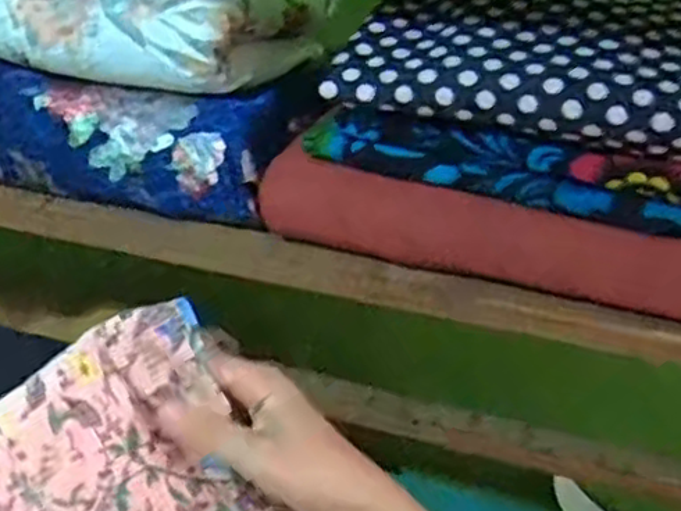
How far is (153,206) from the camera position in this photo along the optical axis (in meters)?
0.627

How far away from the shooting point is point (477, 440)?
2.594 ft

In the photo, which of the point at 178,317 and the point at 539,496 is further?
the point at 539,496

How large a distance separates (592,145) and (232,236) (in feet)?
0.823

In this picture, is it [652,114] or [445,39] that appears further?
[445,39]

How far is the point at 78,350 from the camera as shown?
16.14 inches

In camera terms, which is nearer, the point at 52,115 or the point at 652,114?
the point at 652,114

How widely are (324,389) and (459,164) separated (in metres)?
0.388

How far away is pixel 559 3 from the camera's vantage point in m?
0.550

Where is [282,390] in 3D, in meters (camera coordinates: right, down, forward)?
(-0.029, 0.069, 0.444)

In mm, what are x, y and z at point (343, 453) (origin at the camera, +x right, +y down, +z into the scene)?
(2, 99, 438)

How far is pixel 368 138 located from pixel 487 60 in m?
0.092

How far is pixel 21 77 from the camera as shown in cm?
66.1

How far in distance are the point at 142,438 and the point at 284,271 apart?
0.633 feet

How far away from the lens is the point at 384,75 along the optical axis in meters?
0.530

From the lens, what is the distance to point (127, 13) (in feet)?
1.966

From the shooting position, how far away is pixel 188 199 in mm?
611

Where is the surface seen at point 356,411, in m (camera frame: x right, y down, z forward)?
(0.016, 0.155, 0.866)

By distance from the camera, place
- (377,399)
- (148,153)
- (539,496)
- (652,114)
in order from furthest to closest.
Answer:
(539,496), (377,399), (148,153), (652,114)

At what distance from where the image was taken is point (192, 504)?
0.448 meters

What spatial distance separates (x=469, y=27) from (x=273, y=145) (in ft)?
0.572

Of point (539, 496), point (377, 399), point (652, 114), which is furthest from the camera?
point (539, 496)

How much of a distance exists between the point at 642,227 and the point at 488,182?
96 mm
